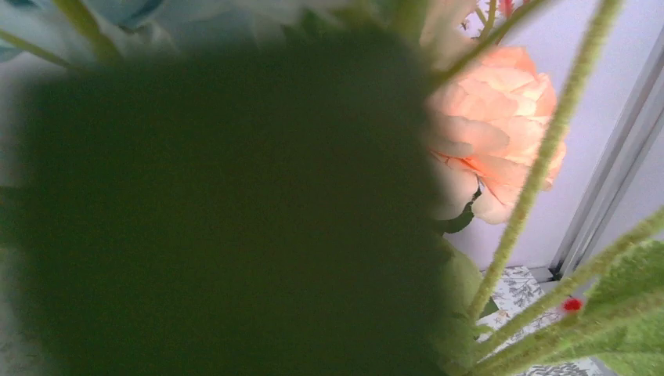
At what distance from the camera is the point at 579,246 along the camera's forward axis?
0.514m

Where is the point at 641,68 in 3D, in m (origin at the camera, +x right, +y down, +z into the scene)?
(0.342, -0.136, 0.370)

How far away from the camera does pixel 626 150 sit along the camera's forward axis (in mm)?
414

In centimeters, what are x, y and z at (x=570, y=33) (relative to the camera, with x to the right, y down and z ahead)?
(24.2, -16.1, 34.0)

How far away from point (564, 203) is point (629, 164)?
0.310 feet

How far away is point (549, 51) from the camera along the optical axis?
35.1cm

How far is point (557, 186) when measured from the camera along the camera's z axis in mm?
471

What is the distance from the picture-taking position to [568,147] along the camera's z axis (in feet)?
1.418

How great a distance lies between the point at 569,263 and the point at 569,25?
38.0 cm

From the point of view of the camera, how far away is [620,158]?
425mm

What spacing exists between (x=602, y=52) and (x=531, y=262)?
34.6 centimetres

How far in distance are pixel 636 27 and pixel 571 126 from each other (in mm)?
114

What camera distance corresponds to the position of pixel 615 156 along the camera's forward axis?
0.429m

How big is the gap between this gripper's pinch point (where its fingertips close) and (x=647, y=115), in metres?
0.478

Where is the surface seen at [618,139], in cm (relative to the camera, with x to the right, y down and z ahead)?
(35.9, -6.5, 41.8)

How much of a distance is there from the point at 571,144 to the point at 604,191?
9.3cm

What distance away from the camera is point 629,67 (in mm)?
368

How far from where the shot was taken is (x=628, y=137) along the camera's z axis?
1.339ft

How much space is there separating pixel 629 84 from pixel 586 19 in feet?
0.370
